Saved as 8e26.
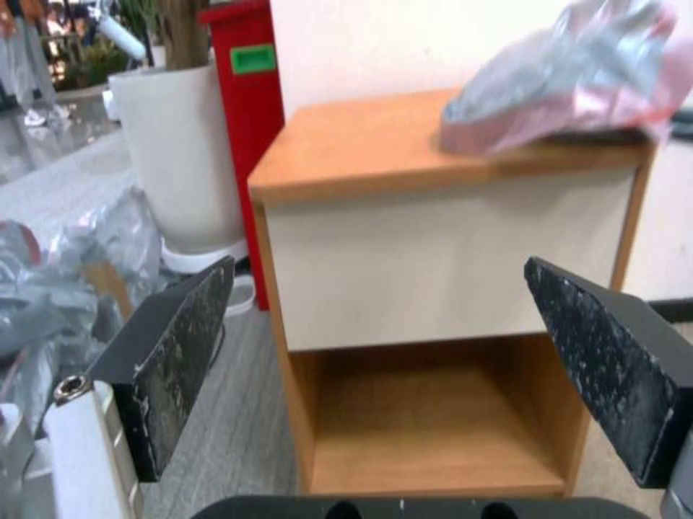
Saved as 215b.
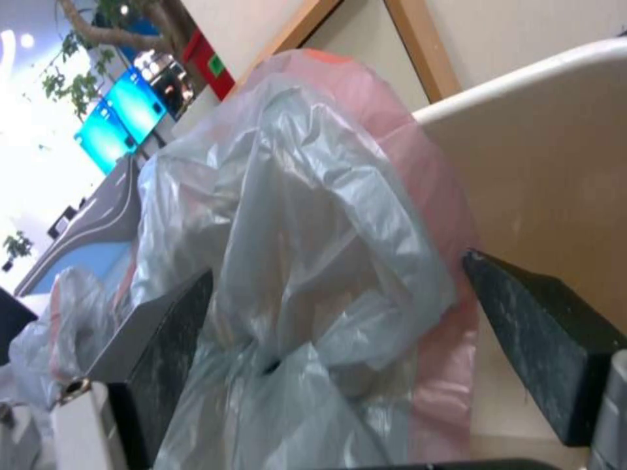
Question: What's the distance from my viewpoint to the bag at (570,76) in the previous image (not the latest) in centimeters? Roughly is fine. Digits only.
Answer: 27

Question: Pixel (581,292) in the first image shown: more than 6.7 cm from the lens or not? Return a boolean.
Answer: True

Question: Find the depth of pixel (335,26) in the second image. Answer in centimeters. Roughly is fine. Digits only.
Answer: 34

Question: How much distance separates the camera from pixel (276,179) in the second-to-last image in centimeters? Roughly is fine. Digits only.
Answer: 34

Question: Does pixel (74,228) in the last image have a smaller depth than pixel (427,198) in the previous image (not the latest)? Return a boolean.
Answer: False

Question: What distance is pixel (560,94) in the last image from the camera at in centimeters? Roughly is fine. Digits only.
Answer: 13

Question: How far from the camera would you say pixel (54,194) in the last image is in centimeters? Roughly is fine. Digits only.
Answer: 526

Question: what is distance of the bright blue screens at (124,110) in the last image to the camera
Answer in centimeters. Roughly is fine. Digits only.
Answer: 572

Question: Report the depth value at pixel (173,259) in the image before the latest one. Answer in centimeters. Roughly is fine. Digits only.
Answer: 103

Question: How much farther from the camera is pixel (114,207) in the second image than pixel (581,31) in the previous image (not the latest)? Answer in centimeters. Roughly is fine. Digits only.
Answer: 526

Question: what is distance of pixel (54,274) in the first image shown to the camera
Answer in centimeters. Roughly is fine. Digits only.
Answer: 65

